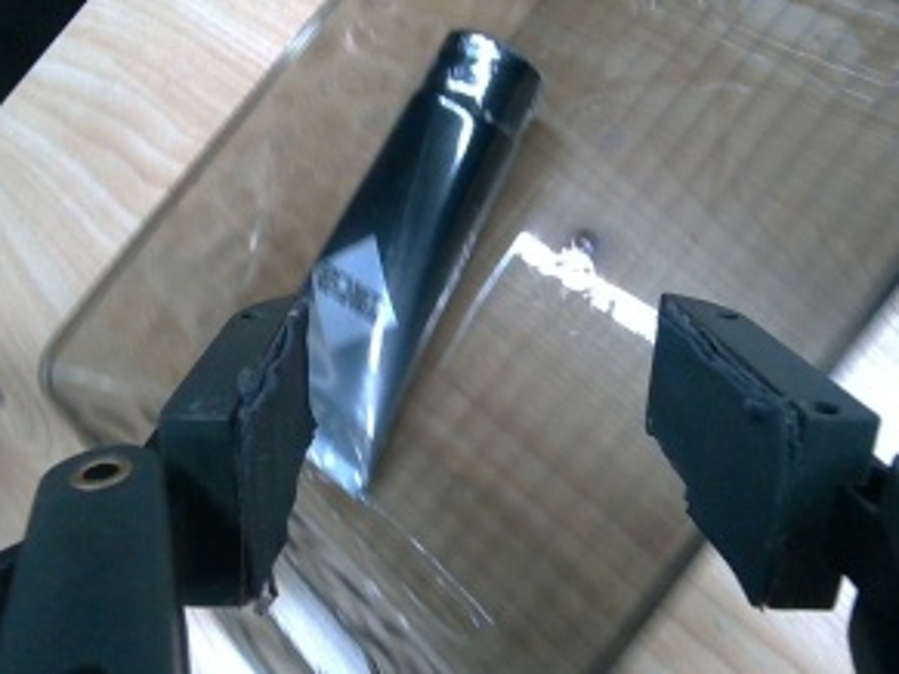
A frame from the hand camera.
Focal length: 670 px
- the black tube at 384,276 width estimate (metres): 0.042
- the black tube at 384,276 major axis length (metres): 0.139
